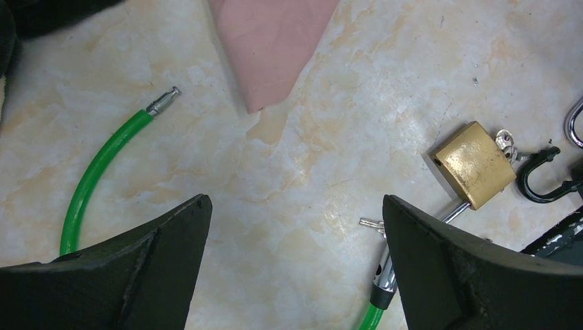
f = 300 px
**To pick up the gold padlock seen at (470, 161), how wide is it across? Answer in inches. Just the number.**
2.1

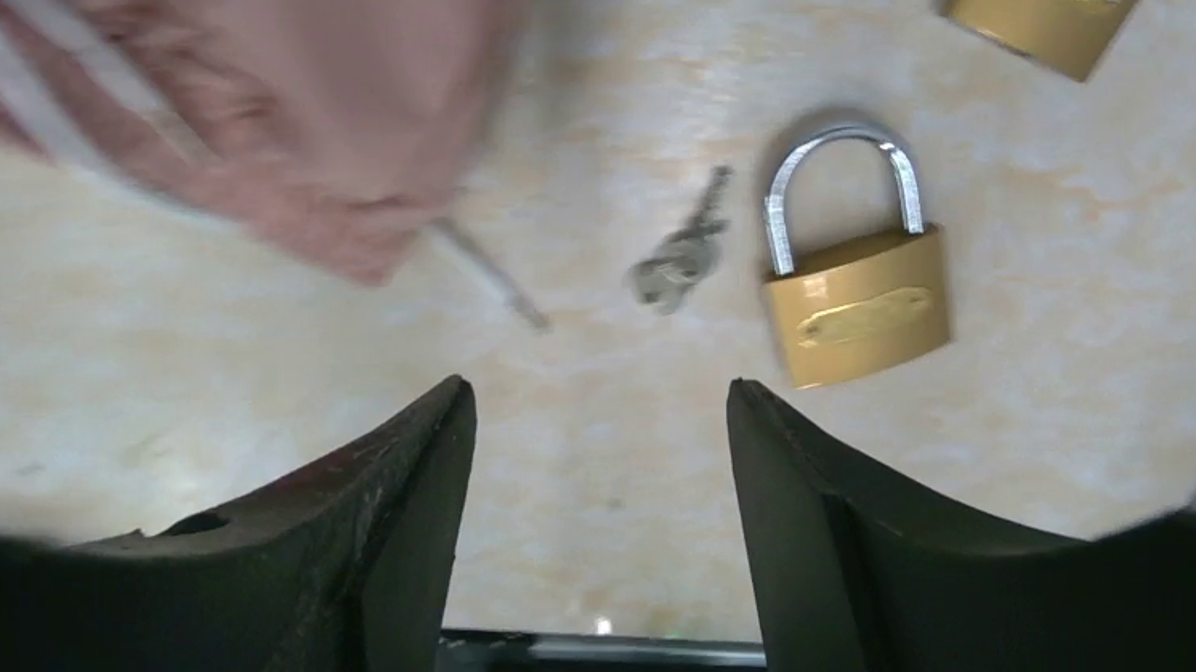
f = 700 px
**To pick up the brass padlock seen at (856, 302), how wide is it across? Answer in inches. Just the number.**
2.3

